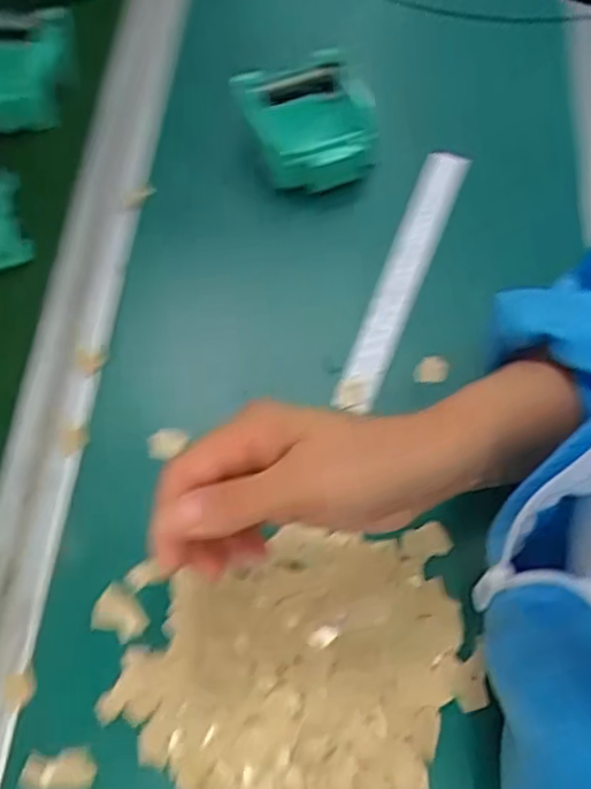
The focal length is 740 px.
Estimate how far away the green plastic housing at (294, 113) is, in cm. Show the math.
Opposite edges: (312, 54), (357, 181)
Actual size ≈ 8.8 cm
Size in pixels = sqrt((357 - 312)^2 + (181 - 54)^2) = 135 px
Distance = focal length * actual size / size in pixels = 740 * 8.8 / 135 = 48.2 cm
